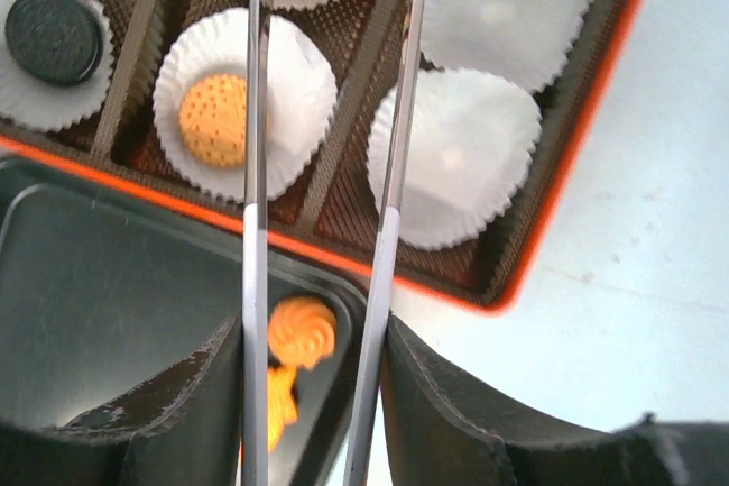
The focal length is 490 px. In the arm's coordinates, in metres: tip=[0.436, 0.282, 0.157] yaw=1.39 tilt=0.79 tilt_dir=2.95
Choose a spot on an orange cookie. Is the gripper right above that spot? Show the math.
Orange cookie: pixel (303, 317)
Going straight down, the gripper lands at: (313, 277)
Gap right in the image ≈ -0.005 m
Gap up in the image ≈ -0.023 m
Image right, in the arm's axes = (cos(yaw), sin(yaw)) = (cos(1.39), sin(1.39)) = (0.180, 0.984)
Image up, in the arm's axes = (-sin(yaw), cos(yaw)) = (-0.984, 0.180)
Move = gap right × image right + gap up × image up = -0.005 × (0.180, 0.984) + (-0.023) × (-0.984, 0.180) = (0.022, -0.009) m
Target = tip + move = (0.436, 0.282) + (0.022, -0.009) = (0.458, 0.273) m
Distance to move = √(0.022² + (-0.009)²) = 0.024 m
Lined up (within 0.02 m)? 0.024 ≥ 0.02, so no
